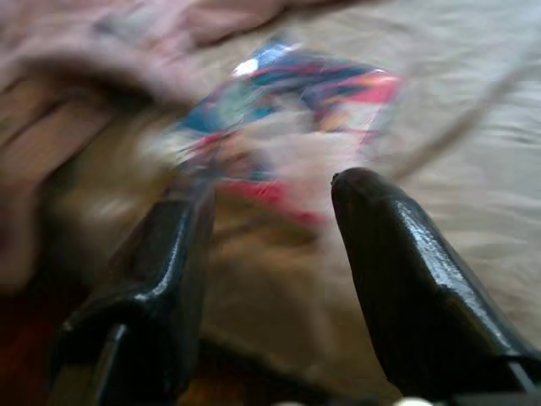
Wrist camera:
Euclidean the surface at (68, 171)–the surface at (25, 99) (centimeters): 8.4
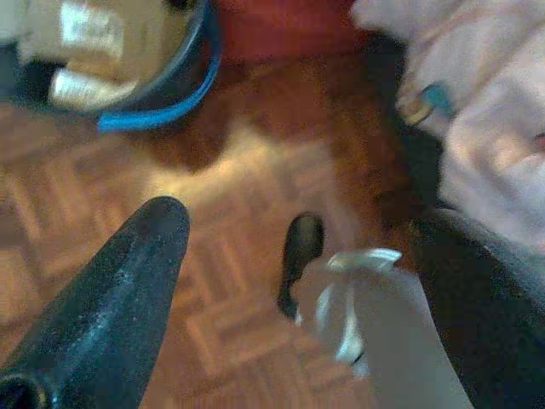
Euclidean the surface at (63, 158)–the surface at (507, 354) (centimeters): 73.4
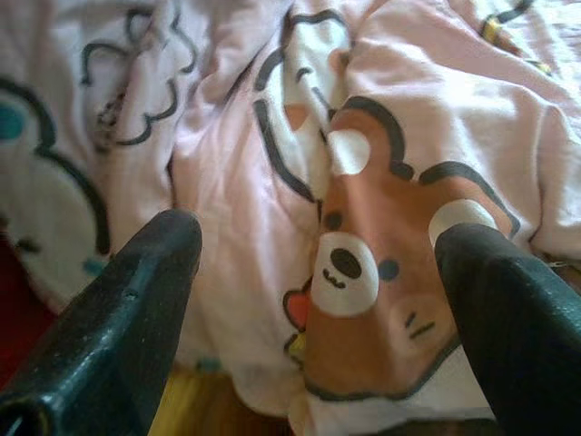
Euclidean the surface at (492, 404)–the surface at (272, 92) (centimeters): 24.5
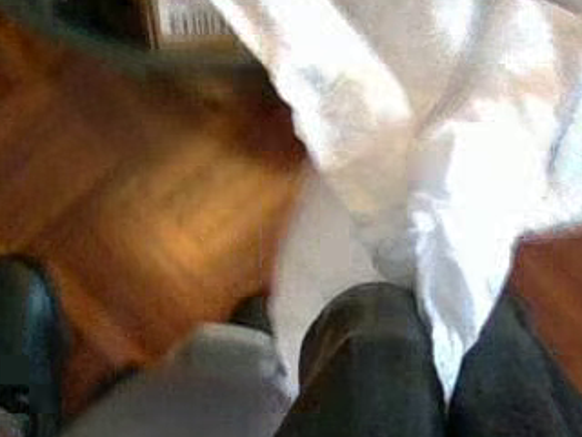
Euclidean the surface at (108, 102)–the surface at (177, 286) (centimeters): 17.1
